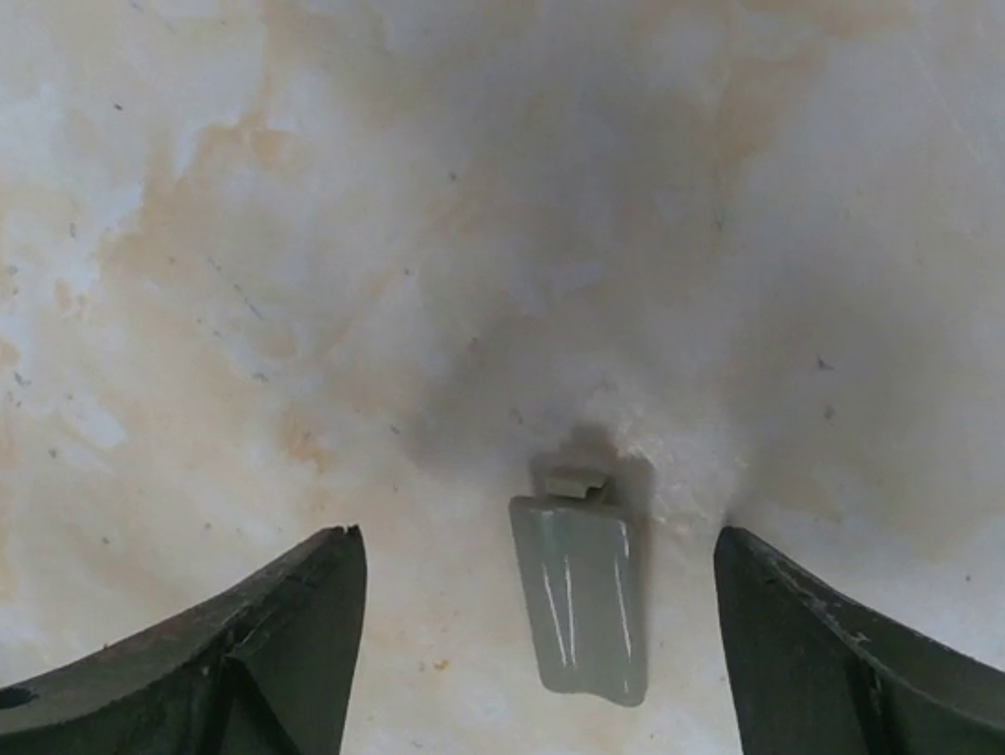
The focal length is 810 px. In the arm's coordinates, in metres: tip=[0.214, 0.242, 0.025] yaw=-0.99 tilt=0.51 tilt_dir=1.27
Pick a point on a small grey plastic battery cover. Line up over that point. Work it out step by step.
Small grey plastic battery cover: pixel (581, 605)
Where the gripper would land: (545, 529)
Gap right in the image ≈ 0.007 m
Gap up in the image ≈ -0.018 m
Image right, in the arm's axes = (cos(yaw), sin(yaw)) = (cos(-0.99), sin(-0.99)) = (0.549, -0.836)
Image up, in the arm's axes = (-sin(yaw), cos(yaw)) = (0.836, 0.549)
Move = gap right * image right + gap up * image up = 0.007 * (0.549, -0.836) + (-0.018) * (0.836, 0.549) = (-0.011, -0.016) m
Target = tip + move = (0.214, 0.242) + (-0.011, -0.016) = (0.203, 0.226) m
Length of the move = sqrt((-0.011)^2 + (-0.016)^2) = 0.019 m
Lined up before the move (within 0.02 m)? 0.019 < 0.02, so yes
